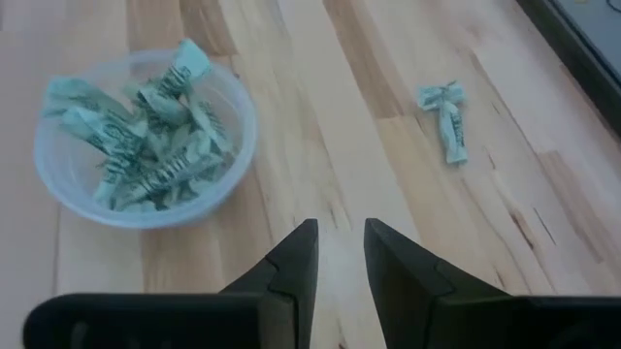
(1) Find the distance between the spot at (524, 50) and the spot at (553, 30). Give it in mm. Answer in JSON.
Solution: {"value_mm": 44}
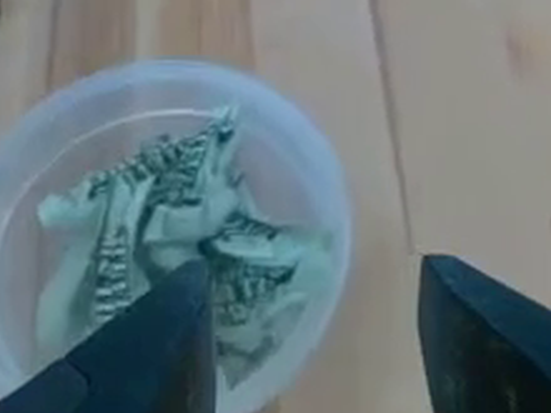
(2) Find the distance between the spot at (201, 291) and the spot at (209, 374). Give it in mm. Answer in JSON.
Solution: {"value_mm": 10}
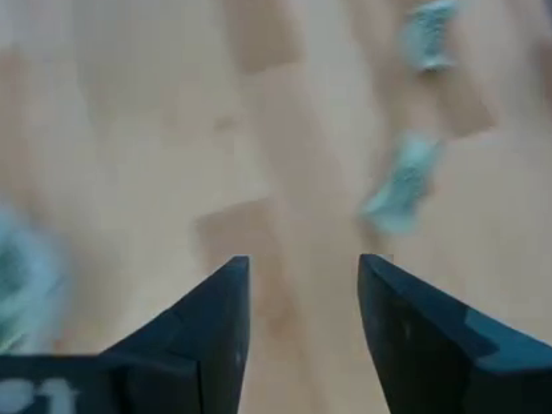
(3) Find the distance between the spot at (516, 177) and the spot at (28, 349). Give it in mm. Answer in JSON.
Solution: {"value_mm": 256}
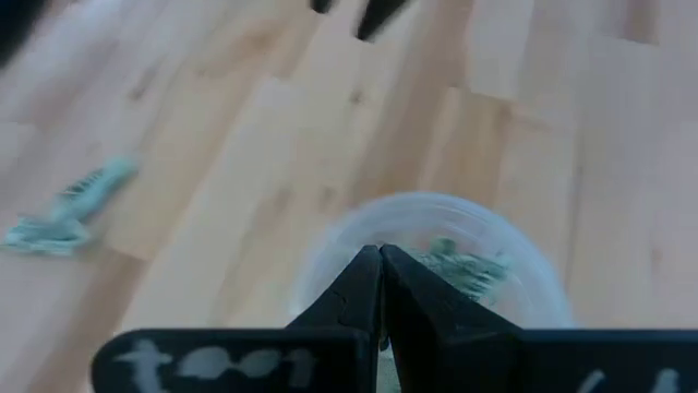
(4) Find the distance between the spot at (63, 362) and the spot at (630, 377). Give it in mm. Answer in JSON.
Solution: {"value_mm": 241}
